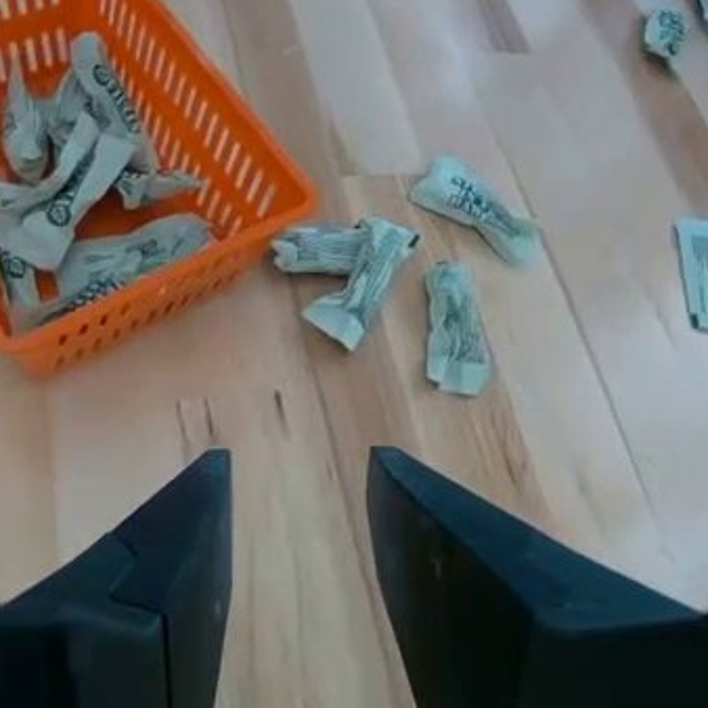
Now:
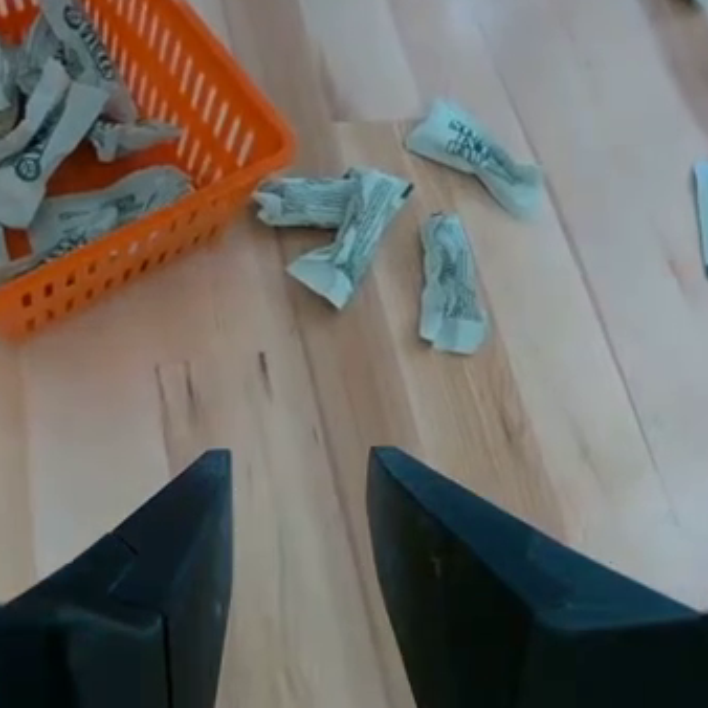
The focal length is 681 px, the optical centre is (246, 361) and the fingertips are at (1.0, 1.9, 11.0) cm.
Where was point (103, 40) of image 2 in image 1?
[129, 96]
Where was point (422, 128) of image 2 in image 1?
[425, 183]
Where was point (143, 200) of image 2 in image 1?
[166, 245]
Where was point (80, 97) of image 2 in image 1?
[108, 148]
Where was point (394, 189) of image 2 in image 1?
[403, 239]
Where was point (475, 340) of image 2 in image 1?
[478, 382]
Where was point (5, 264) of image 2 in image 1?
[36, 305]
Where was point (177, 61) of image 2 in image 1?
[202, 117]
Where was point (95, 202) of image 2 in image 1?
[119, 246]
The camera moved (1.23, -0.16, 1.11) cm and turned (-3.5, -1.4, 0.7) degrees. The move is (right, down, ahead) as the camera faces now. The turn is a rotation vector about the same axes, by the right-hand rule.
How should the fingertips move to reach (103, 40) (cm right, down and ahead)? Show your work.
Same point in image 1: (129, 96)
Lens distortion: small
Corrected for the turn = (129, 96) rotated by (3.5, 1.4, -0.7) degrees = (140, 49)
Parallax in x = 140 - 103 = 37 px
Pixels from centre = 140 - 246 = -106 px
Depth = (focal length * move right - pixels from centre * move ahead) / parallax = (681 * 1.23 - (-106) * 1.11) / 37 = (837.63 - (-117.66)) / 37 = 955.29 / 37 = 25.8 cm
Right of the camera = (x - centre x) * depth / focal length = (103 - 246) * 25.8 / 681 = -5.4 cm
Down from the camera = (y - centre y) * depth / focal length = (40 - 361) * 25.8 / 681 = -12.2 cm
Offset = (right, down, depth) - fingertips = (-5.4, -12.2, 25.8) - (1.0, 1.9, 11.0) = (-6.4, -14.1, 14.8) cm
Is that point where the fingertips would close? no
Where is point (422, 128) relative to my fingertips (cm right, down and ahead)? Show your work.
Same point in image 1: (425, 183)
Lens distortion: small
Corrected for the turn = (425, 183) rotated by (3.5, 1.4, -0.7) degrees = (444, 134)
Parallax in x = 444 - 422 = 22 px
Pixels from centre = 444 - 246 = 198 px
Depth = (focal length * move right - pixels from centre * move ahead) / parallax = (681 * 1.23 - 198 * 1.11) / 22 = (837.63 - 219.78) / 22 = 617.85 / 22 = 28.1 cm
Right of the camera = (x - centre x) * depth / focal length = (422 - 246) * 28.1 / 681 = 7.3 cm
Down from the camera = (y - centre y) * depth / focal length = (128 - 361) * 28.1 / 681 = -9.6 cm
Offset = (right, down, depth) - fingertips = (7.3, -9.6, 28.1) - (1.0, 1.9, 11.0) = (6.3, -11.5, 17.1) cm
Is that point where the fingertips would close? no
